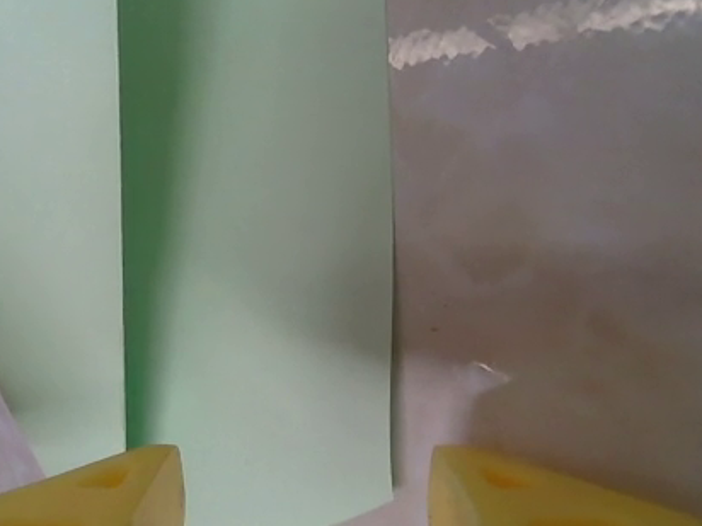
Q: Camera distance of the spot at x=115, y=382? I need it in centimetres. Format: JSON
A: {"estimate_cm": 15.1}
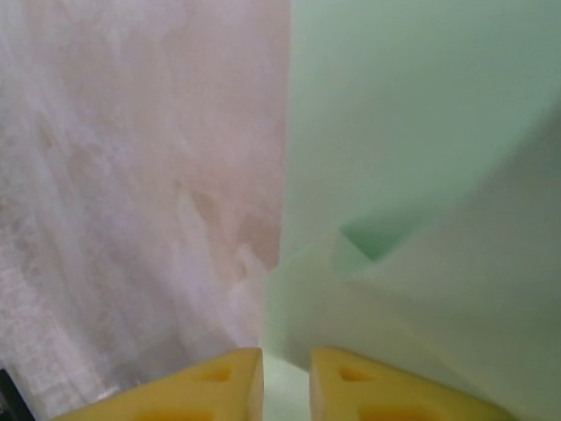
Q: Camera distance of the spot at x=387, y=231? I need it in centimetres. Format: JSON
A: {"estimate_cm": 7.4}
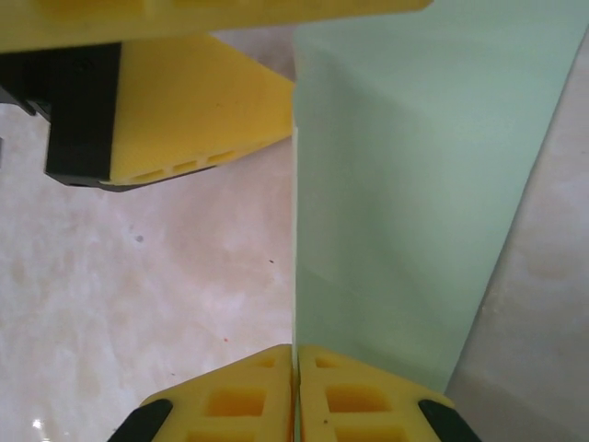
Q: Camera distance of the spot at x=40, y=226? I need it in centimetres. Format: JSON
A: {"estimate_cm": 23.2}
